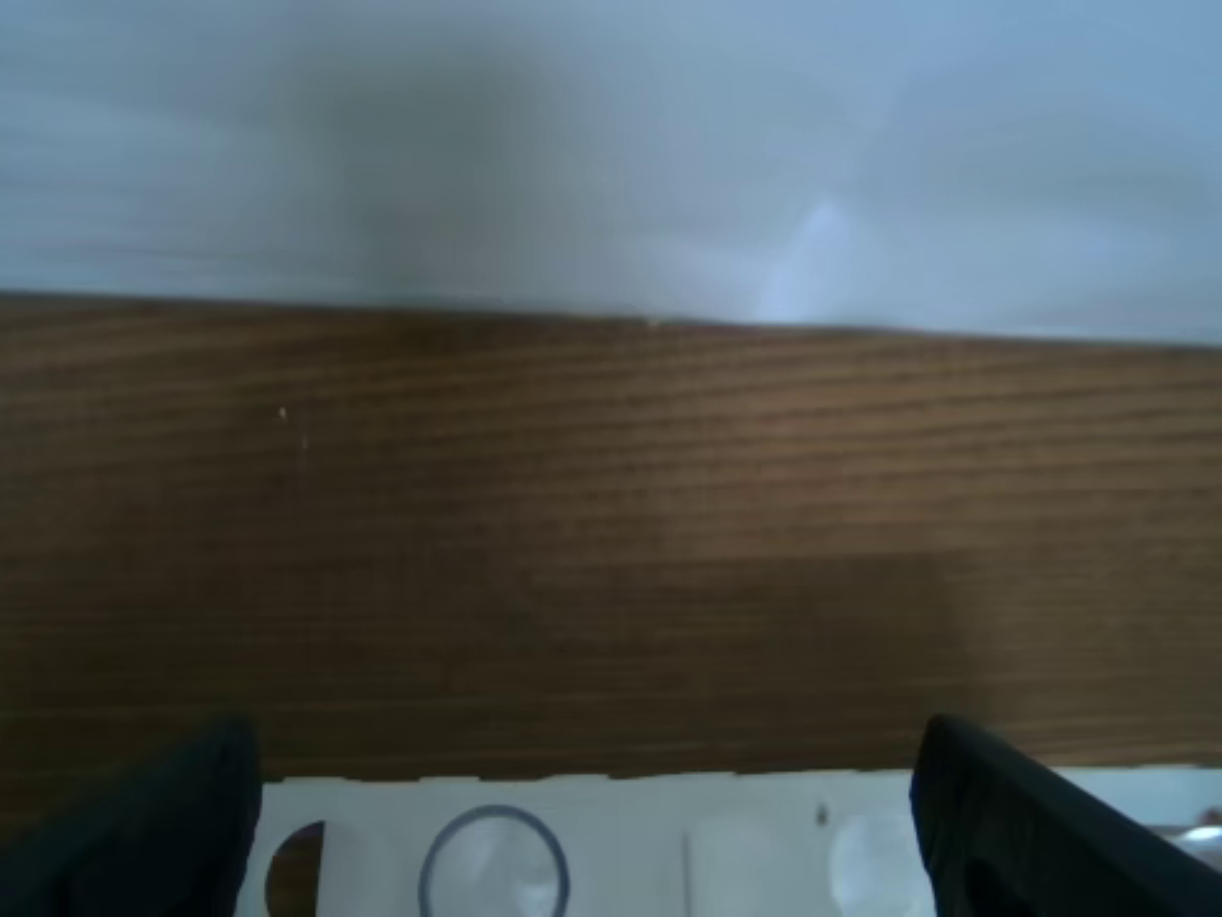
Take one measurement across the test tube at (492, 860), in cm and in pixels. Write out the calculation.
True span ≈ 3.4 cm
Edge pixels: (426, 860), (566, 860)
Apparent span = 566 - 426 = 140 px
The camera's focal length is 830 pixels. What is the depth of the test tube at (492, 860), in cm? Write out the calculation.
Depth = focal length × true span / apparent span = 830 × 3.4 / 140 = 20.2 cm
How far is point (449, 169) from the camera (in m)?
0.213
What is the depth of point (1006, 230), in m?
0.239
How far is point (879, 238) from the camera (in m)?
0.240
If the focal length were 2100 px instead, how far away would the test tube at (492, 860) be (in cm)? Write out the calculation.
Depth = focal length × true span / apparent span = 2100 × 3.4 / 140 = 51.0 cm
